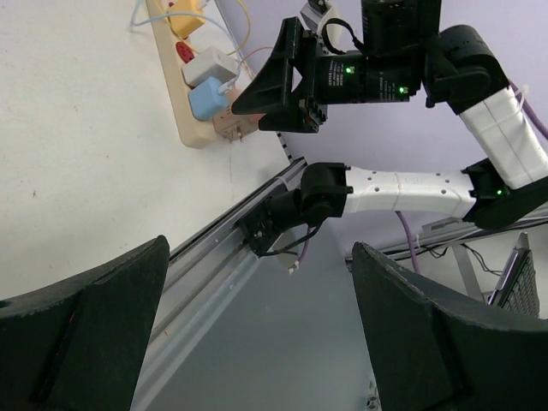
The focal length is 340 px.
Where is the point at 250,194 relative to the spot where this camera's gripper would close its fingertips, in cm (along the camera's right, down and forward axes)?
(-3.3, -4.0, 43.8)

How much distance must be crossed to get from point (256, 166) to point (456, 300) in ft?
1.856

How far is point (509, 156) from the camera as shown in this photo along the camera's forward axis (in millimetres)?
405

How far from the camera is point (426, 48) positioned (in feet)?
1.112

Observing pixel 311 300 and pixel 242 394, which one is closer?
pixel 242 394

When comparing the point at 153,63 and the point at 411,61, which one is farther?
the point at 153,63

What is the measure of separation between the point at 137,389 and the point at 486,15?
809 mm

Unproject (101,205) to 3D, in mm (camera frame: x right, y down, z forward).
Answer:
(-171, -2, 334)

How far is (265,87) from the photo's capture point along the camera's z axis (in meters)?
0.388

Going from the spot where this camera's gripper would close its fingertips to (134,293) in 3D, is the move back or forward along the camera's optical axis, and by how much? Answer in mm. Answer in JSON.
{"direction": "back", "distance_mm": 36}

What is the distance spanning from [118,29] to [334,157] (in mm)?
537

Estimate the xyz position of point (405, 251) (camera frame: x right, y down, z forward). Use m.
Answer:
(0.321, 0.105, 0.808)

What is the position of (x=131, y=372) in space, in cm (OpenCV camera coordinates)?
(-4.8, 5.5, 11.2)

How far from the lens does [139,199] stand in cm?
37.6

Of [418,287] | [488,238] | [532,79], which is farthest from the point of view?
[488,238]

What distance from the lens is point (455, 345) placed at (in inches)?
2.55

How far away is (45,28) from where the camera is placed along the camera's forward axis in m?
0.342

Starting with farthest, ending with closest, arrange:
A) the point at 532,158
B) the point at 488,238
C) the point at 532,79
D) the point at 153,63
the point at 488,238 > the point at 532,79 > the point at 153,63 > the point at 532,158

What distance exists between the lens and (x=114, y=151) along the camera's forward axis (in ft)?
1.205

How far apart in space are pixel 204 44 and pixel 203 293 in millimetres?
454

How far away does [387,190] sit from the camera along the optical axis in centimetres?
47.4

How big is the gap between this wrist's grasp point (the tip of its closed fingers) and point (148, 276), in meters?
0.048

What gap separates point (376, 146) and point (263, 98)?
0.466 metres

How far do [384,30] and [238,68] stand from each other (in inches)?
9.23

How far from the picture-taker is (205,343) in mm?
387

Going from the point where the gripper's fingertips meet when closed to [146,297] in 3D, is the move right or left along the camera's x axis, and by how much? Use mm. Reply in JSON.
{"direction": "left", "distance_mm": 41}

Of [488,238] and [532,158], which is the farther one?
[488,238]
